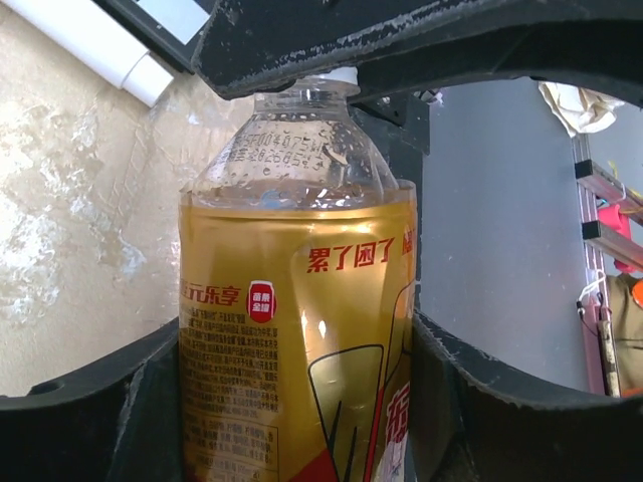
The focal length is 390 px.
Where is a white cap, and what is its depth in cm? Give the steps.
Position in the image: (148, 79)
Opposite edges: (135, 96), (159, 65)
Size in pixels = sqrt((159 - 135)^2 + (96 - 65)^2) = 39 px
Physical size ≈ 2.4 cm
Distance = focal length * physical size / size in pixels = 390 * 2.4 / 39 = 24.0 cm
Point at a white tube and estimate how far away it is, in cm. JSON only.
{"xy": [76, 24], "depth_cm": 21.8}
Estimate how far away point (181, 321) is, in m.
0.102
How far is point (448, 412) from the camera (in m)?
0.083
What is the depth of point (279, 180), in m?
0.088
